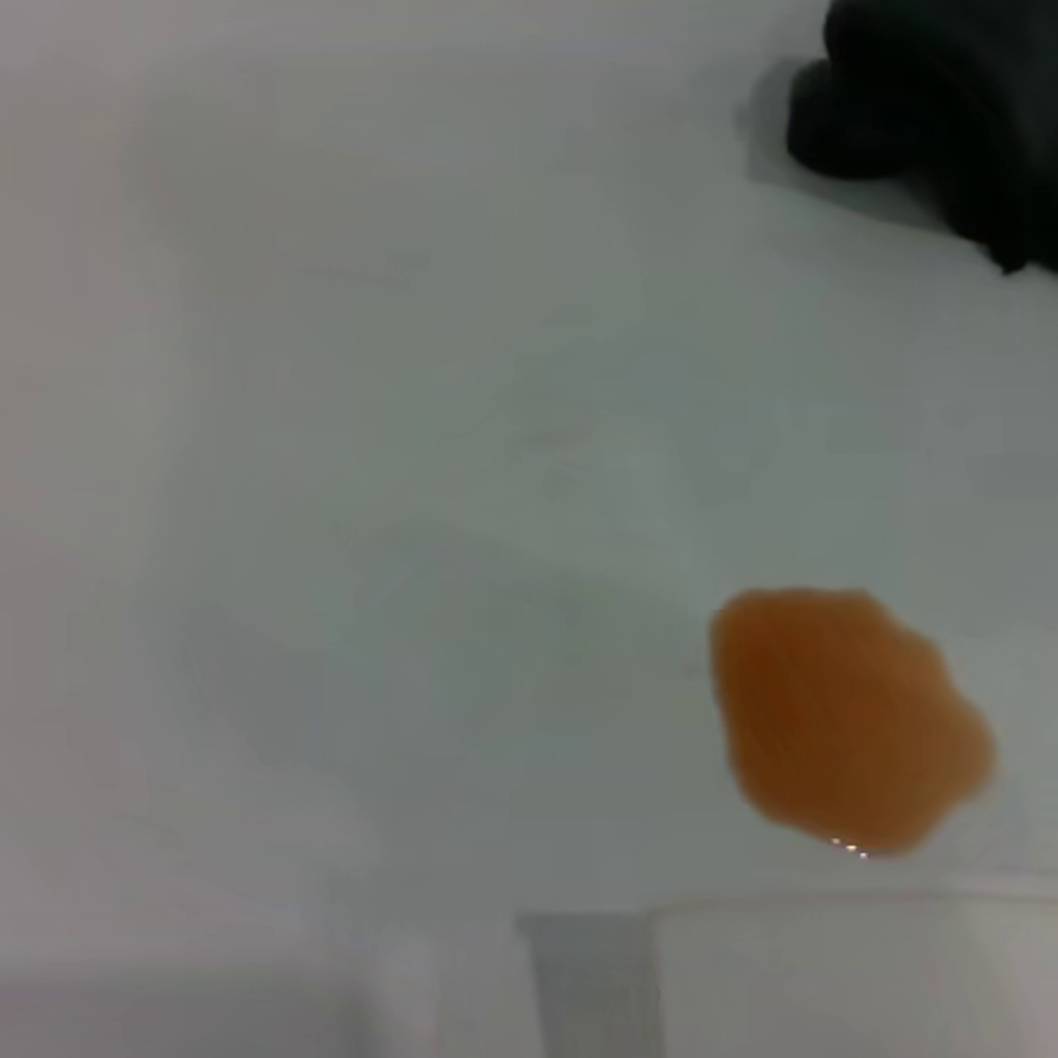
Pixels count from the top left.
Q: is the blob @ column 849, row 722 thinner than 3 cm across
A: No
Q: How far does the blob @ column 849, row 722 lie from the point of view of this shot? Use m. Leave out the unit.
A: 0.250
